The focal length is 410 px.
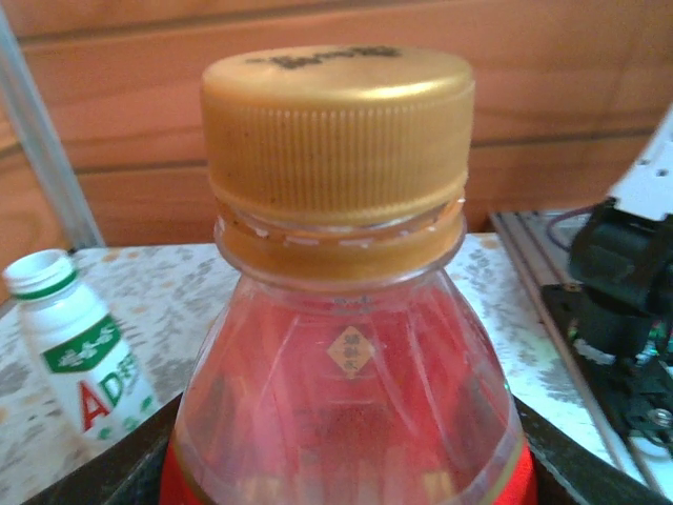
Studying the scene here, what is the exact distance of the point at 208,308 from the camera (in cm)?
53.8

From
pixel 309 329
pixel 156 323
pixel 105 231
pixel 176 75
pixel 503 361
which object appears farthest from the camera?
pixel 105 231

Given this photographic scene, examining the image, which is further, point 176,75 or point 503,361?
point 176,75

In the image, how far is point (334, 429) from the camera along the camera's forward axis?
61 millimetres

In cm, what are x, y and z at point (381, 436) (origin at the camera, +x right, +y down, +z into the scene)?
(0.6, 2.7, 6.0)

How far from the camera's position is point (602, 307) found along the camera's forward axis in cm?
37.1

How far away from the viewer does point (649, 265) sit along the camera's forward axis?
313 millimetres

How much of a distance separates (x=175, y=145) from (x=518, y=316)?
1.863 ft

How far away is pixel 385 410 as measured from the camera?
2.41 inches

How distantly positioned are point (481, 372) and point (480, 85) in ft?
1.981

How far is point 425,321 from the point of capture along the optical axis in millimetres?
65

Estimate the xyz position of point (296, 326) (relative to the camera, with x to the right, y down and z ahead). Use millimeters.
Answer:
(-6, 11, 62)

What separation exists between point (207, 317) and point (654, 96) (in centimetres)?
69.0

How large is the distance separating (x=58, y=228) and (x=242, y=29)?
1.579 feet

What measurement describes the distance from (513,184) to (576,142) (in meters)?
0.107

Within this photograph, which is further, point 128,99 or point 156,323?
point 128,99

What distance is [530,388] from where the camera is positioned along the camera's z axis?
15.23 inches

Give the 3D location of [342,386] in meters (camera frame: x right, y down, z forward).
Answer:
(0.001, 0.020, 0.062)

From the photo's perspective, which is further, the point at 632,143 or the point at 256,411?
the point at 632,143

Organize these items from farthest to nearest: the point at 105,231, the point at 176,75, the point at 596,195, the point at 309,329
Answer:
the point at 105,231, the point at 596,195, the point at 176,75, the point at 309,329

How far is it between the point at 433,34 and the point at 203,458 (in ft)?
2.001

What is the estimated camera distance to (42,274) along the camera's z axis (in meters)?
0.263

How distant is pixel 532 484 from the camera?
62mm
